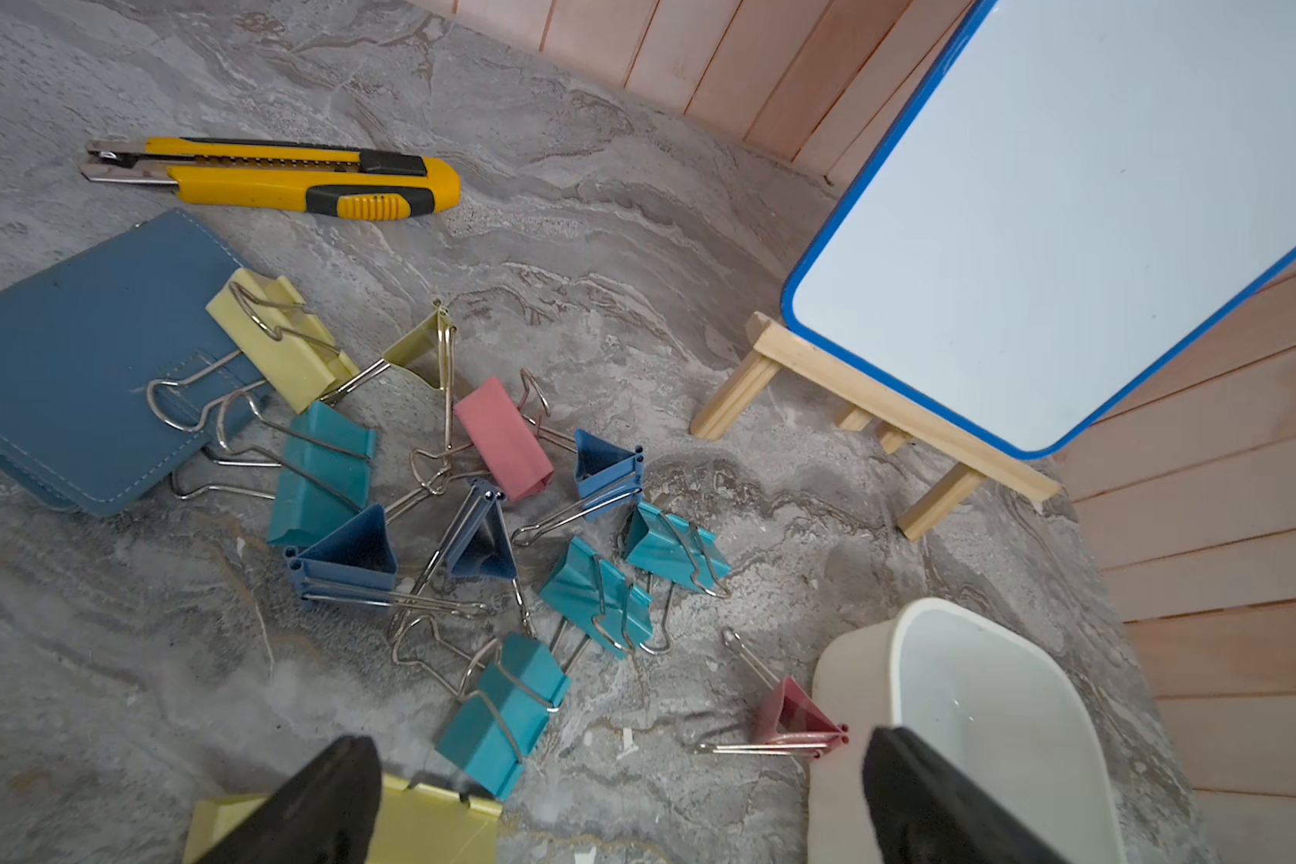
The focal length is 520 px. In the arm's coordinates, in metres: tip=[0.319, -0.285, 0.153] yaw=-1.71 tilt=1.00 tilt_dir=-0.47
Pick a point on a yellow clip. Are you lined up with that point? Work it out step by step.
Yellow clip: pixel (431, 840)
Where the gripper would land if it went straight down: (481, 737)
Offset right in the picture ≈ -0.012 m
Offset up in the picture ≈ -0.030 m
Picture right, in the arm's axes = (cos(yaw), sin(yaw)) = (cos(-1.71), sin(-1.71)) = (-0.139, -0.990)
Picture up, in the arm's axes = (-sin(yaw), cos(yaw)) = (0.990, -0.139)
Move = offset right · picture right + offset up · picture up = -0.012 · (-0.139, -0.990) + (-0.030) · (0.990, -0.139) = (-0.028, 0.016) m
Goal = tip + move = (0.319, -0.285) + (-0.028, 0.016) = (0.291, -0.269) m
Distance to move = √((-0.028)² + 0.016²) = 0.032 m
Lined up (within 0.02 m)? 0.032 ≥ 0.02, so no
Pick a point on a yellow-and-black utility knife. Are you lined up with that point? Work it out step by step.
Yellow-and-black utility knife: pixel (273, 179)
Where the gripper would land if it went straight down: (481, 737)
Offset right in the picture ≈ -0.119 m
Offset up in the picture ≈ 0.217 m
Picture right, in the arm's axes = (cos(yaw), sin(yaw)) = (cos(-1.71), sin(-1.71)) = (-0.139, -0.990)
Picture up, in the arm's axes = (-sin(yaw), cos(yaw)) = (0.990, -0.139)
Move = offset right · picture right + offset up · picture up = -0.119 · (-0.139, -0.990) + 0.217 · (0.990, -0.139) = (0.231, 0.088) m
Goal = tip + move = (0.319, -0.285) + (0.231, 0.088) = (0.550, -0.197) m
Distance to move = √(0.231² + 0.088²) = 0.247 m
Lined up (within 0.02 m)? 0.247 ≥ 0.02, so no
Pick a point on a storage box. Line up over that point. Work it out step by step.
Storage box: pixel (960, 703)
Where the gripper would land if it went straight down: (481, 737)
Offset right in the picture ≈ 0.314 m
Offset up in the picture ≈ 0.013 m
Picture right, in the arm's axes = (cos(yaw), sin(yaw)) = (cos(-1.71), sin(-1.71)) = (-0.139, -0.990)
Picture up, in the arm's axes = (-sin(yaw), cos(yaw)) = (0.990, -0.139)
Move = offset right · picture right + offset up · picture up = 0.314 · (-0.139, -0.990) + 0.013 · (0.990, -0.139) = (-0.031, -0.313) m
Goal = tip + move = (0.319, -0.285) + (-0.031, -0.313) = (0.288, -0.598) m
Distance to move = √((-0.031)² + (-0.313)²) = 0.315 m
Already lined up (within 0.02 m)? 0.315 ≥ 0.02, so no
